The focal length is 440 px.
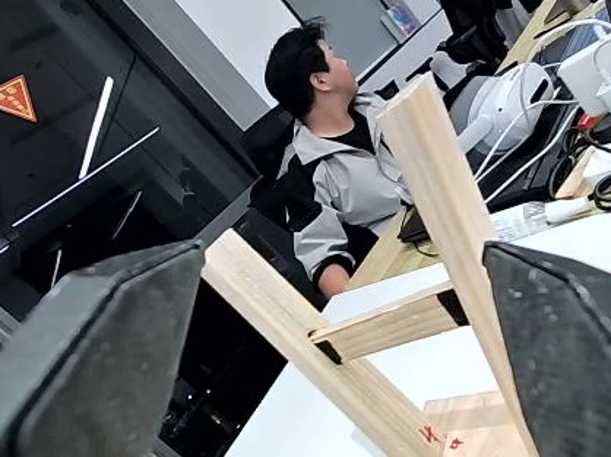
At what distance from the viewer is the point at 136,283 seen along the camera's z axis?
7.4cm

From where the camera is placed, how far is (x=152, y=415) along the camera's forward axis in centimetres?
8.0

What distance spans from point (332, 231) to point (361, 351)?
855mm

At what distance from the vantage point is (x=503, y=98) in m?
0.587

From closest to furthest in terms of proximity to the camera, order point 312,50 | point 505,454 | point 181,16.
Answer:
point 505,454 → point 312,50 → point 181,16

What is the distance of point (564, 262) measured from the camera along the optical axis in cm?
7.5

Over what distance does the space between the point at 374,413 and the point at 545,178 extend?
389mm

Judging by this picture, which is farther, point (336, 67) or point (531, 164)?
point (336, 67)

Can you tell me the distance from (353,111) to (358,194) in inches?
8.71

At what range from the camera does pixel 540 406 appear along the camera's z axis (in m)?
0.073

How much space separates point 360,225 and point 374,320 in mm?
889

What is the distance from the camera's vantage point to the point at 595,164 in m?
0.448

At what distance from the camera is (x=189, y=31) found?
1.696m

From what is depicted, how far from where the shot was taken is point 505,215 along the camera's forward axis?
0.486 m

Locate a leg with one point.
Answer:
[450,215]

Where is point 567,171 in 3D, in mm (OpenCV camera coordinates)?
(316, -69, 512)

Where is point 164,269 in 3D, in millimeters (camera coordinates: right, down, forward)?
(-25, 7, 82)

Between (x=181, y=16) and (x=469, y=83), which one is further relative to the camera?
(x=181, y=16)
